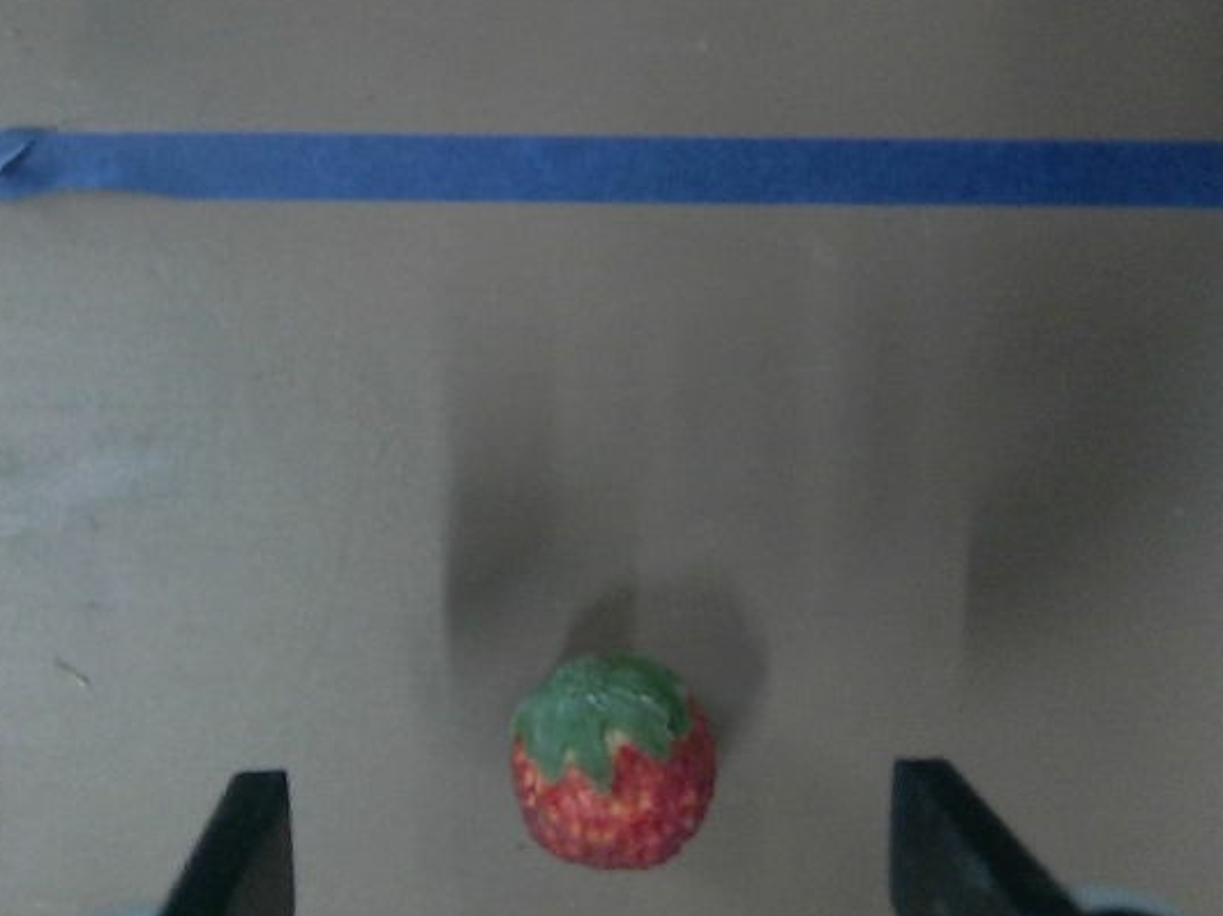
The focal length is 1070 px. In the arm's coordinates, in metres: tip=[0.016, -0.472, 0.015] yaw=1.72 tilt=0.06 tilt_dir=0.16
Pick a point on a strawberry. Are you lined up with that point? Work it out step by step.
Strawberry: at (610, 741)
Going straight down, the gripper lands at: (585, 797)
Error right in the image: about 0.004 m
Error up in the image: about 0.011 m
Image right, in the arm's axes = (cos(yaw), sin(yaw)) = (cos(1.72), sin(1.72)) = (-0.149, 0.989)
Image up, in the arm's axes = (-sin(yaw), cos(yaw)) = (-0.989, -0.149)
Move = error right * image right + error up * image up = 0.004 * (-0.149, 0.989) + 0.011 * (-0.989, -0.149) = (-0.011, 0.002) m
New position = tip + move = (0.016, -0.472) + (-0.011, 0.002) = (0.005, -0.470) m
Length of the move = sqrt((-0.011)^2 + 0.002^2) = 0.011 m
Lined up (within 0.02 m)? 0.011 < 0.02, so yes
